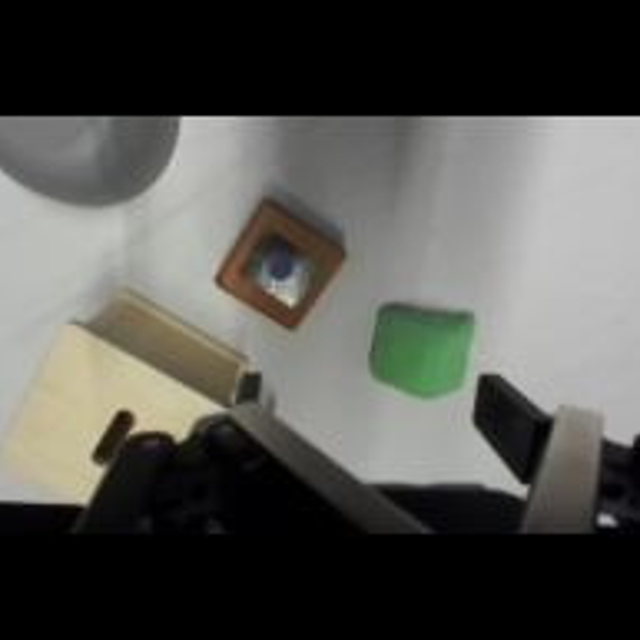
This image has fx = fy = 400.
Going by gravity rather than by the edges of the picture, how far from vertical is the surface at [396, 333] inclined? 62°
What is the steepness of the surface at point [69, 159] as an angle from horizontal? 24°
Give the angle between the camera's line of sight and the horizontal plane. 72°
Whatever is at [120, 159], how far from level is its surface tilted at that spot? 45°
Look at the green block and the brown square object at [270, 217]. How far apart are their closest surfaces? 6.6 centimetres
